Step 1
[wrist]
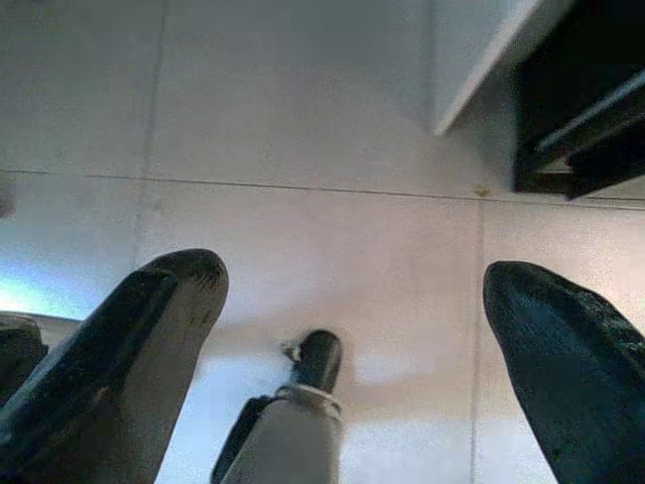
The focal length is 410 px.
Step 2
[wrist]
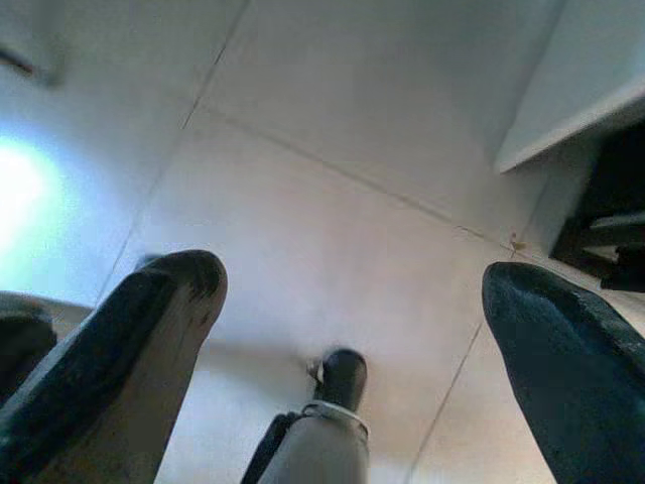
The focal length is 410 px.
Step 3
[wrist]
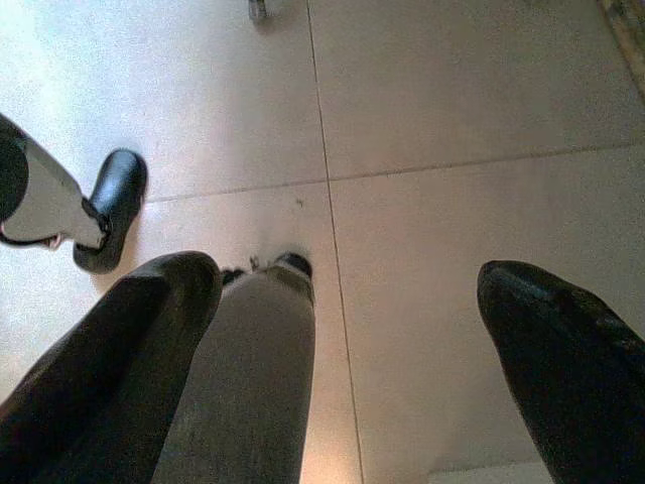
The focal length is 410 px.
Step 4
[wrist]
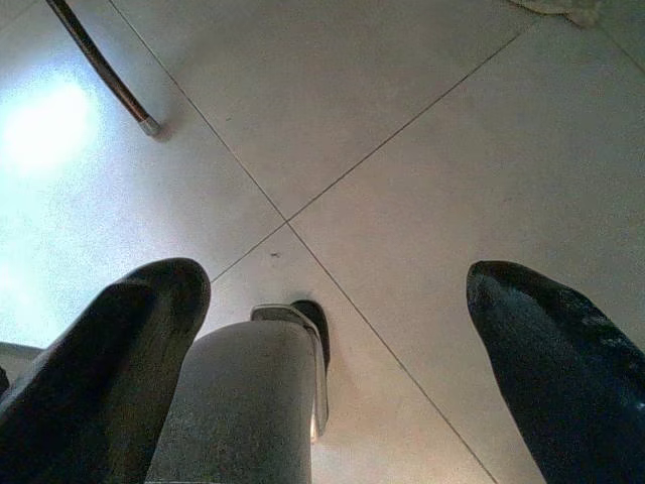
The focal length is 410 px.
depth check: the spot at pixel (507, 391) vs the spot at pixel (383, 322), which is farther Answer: the spot at pixel (383, 322)
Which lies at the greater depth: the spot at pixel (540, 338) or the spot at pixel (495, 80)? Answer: the spot at pixel (495, 80)
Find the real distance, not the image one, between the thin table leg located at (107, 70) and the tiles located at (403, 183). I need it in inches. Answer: about 17.4 inches
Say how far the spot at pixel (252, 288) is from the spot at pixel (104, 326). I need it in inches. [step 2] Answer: about 23.4 inches
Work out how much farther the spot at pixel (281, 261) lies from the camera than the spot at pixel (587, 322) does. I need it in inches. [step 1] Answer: about 23.0 inches
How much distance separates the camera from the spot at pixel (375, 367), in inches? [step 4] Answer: about 23.9 inches
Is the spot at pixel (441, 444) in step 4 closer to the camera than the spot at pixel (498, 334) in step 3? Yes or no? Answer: no
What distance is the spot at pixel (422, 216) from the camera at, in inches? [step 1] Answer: about 25.4 inches
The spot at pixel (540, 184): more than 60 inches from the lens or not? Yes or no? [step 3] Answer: no
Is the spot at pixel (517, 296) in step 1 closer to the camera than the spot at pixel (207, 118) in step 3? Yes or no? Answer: yes
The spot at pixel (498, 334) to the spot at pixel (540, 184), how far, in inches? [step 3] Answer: about 23.9 inches
